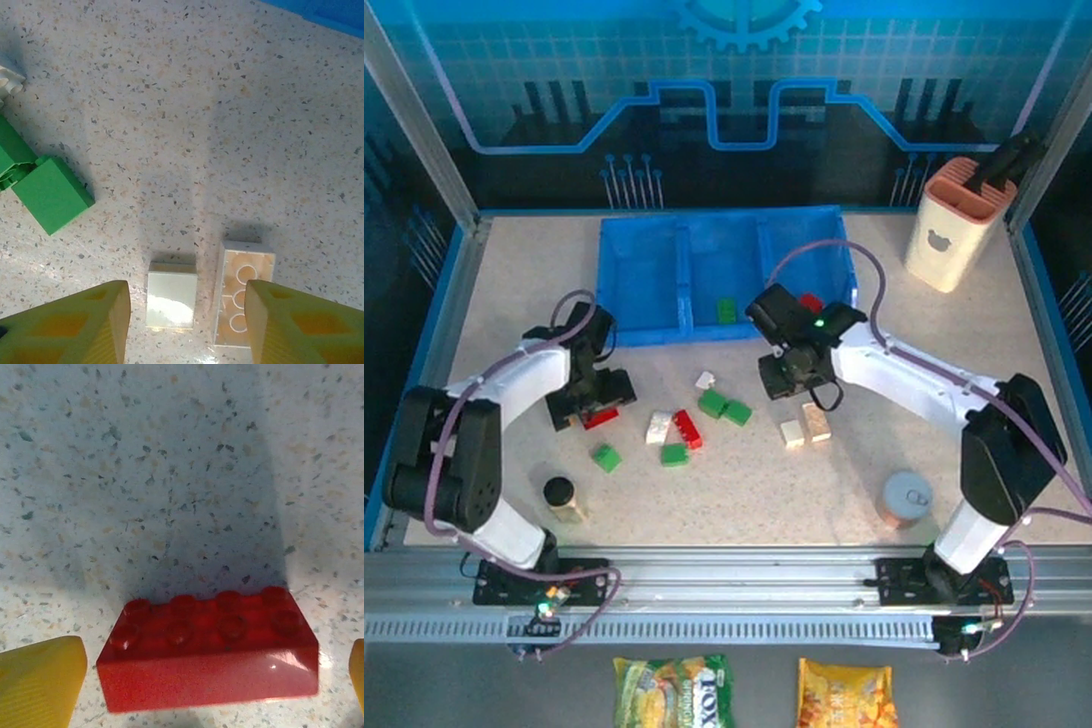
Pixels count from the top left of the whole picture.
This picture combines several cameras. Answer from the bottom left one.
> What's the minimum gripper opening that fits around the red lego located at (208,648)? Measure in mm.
35 mm
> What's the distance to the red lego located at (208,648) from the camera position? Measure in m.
0.084 m
